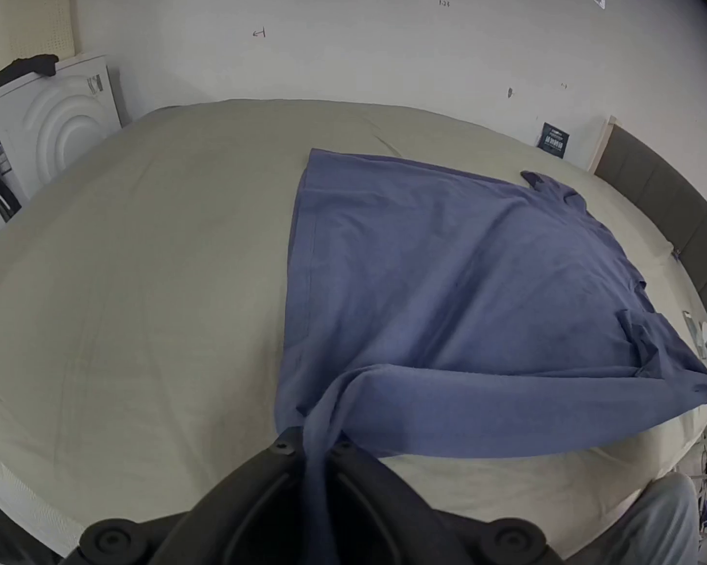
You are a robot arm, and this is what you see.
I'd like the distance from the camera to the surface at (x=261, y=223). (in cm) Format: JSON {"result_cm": 27.9}
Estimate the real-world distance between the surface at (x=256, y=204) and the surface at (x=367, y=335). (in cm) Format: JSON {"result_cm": 20.6}
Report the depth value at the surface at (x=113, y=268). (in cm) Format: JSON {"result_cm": 21.3}
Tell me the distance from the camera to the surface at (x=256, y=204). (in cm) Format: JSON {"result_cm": 30.1}
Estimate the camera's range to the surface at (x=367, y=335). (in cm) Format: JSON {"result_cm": 19.7}
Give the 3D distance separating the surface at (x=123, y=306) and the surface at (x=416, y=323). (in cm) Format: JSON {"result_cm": 25.0}
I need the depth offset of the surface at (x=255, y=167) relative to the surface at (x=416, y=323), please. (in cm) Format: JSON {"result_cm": 16.6}
